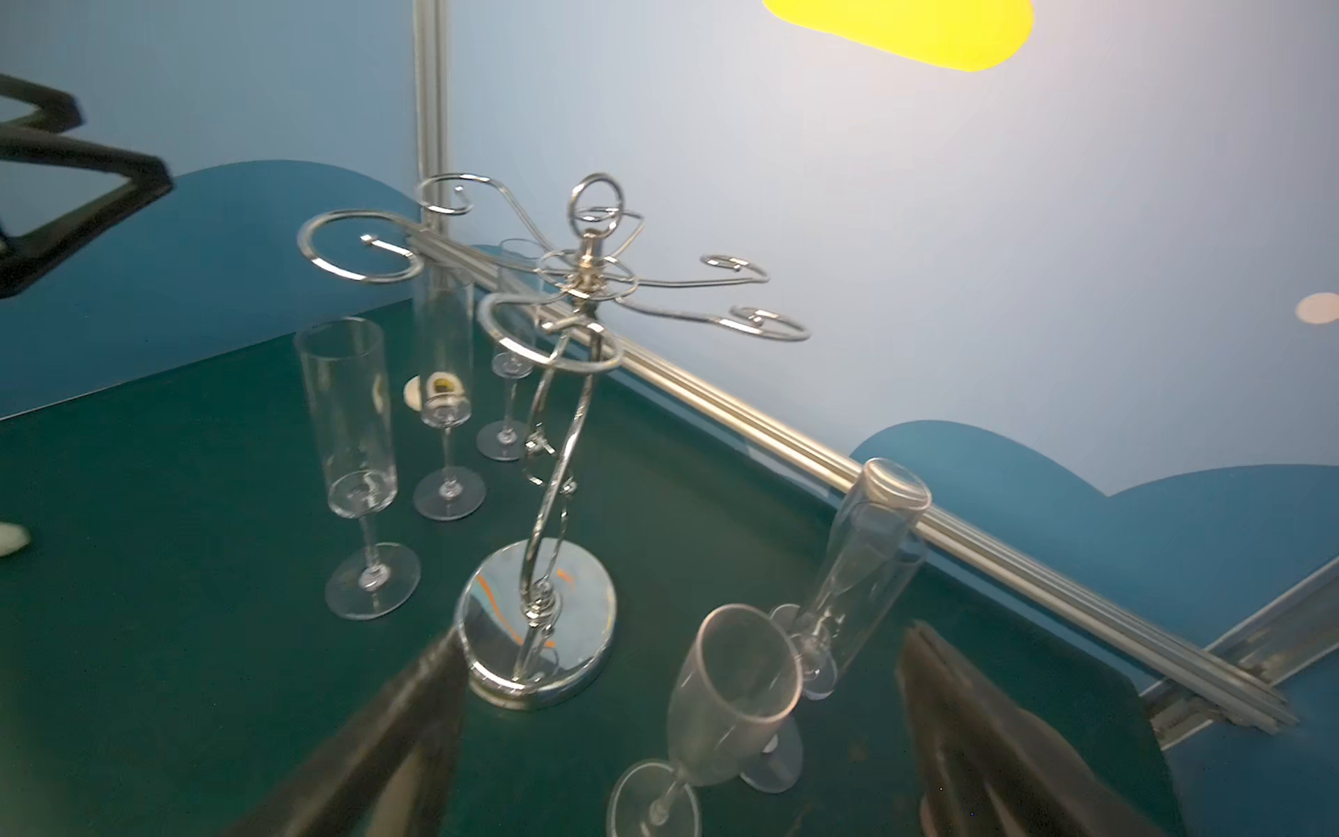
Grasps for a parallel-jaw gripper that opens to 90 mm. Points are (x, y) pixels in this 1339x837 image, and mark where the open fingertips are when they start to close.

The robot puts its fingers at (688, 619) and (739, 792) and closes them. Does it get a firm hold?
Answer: Yes

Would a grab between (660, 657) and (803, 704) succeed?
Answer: Yes

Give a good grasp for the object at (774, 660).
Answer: [[675, 636], [795, 748]]

